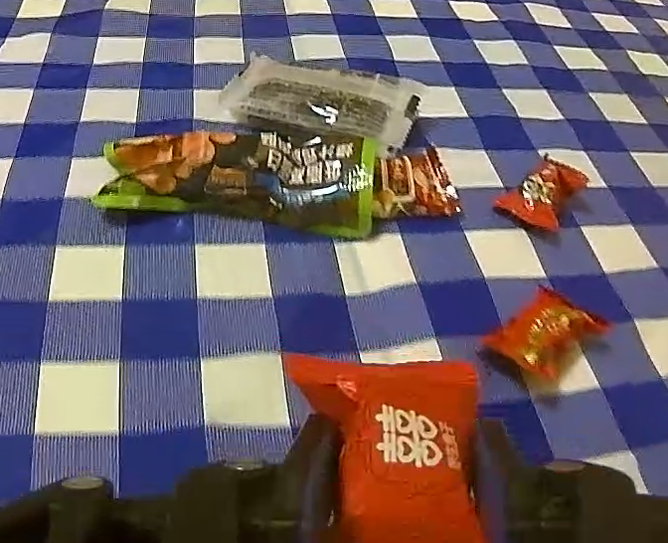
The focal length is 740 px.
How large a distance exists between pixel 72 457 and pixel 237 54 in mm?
249

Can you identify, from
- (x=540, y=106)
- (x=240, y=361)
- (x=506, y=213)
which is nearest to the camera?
(x=240, y=361)

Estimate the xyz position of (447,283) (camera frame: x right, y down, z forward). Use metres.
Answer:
(0.043, 0.005, 0.281)

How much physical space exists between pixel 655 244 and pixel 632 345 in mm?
67

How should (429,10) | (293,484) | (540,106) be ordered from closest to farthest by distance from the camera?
(293,484) → (540,106) → (429,10)

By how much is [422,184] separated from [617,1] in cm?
31.6

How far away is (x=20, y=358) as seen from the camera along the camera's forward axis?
23.6 cm

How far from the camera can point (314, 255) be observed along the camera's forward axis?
0.944 ft

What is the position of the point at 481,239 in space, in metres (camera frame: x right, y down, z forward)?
(0.060, -0.013, 0.301)

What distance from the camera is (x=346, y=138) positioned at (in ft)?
0.98

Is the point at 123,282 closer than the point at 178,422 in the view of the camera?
No

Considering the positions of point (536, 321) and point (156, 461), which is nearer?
point (156, 461)

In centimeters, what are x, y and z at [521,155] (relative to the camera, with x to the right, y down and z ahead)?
(8.9, -5.6, 34.6)

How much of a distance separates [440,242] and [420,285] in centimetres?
2.7

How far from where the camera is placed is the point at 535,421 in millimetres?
239

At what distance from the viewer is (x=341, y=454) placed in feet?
0.45

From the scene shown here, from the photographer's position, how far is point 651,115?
0.39 metres

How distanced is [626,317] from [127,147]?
0.21 meters

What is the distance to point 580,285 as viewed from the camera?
287 mm

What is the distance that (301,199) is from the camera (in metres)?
0.29

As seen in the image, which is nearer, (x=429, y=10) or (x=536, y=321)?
(x=536, y=321)

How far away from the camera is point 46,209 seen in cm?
28.7

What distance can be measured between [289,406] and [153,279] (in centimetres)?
7.3
